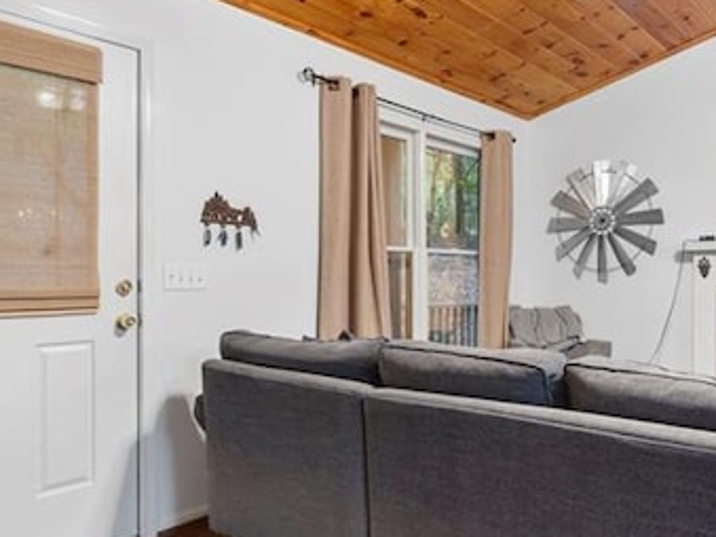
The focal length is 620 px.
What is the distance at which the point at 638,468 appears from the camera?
1.21 m

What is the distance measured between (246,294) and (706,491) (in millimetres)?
2172

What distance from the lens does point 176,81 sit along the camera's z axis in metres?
2.70

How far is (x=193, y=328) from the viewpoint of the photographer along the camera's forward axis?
2.74 metres

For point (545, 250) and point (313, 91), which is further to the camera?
point (545, 250)

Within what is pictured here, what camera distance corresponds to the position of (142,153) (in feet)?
8.47

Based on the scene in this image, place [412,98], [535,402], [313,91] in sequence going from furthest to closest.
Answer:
[412,98], [313,91], [535,402]

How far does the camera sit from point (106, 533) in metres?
2.50

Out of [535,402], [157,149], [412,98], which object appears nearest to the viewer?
[535,402]

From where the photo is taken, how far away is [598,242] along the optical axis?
4282mm

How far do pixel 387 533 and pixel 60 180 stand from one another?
1680 millimetres

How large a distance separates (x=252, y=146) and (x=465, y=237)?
74.7 inches

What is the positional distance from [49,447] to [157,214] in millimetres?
940

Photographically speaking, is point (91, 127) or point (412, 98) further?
point (412, 98)

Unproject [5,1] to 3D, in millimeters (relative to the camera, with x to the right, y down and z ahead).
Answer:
(-1162, -896, 2243)

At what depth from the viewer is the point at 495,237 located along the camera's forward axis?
4.26 metres

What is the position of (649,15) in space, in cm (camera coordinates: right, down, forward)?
(173, -149, 346)

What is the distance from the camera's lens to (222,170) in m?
2.84

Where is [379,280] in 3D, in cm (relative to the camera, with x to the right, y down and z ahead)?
(13, 6, 340)

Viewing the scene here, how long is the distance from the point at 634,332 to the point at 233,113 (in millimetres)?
2990

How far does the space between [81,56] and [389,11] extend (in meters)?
1.46

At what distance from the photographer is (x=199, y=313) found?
2.77m
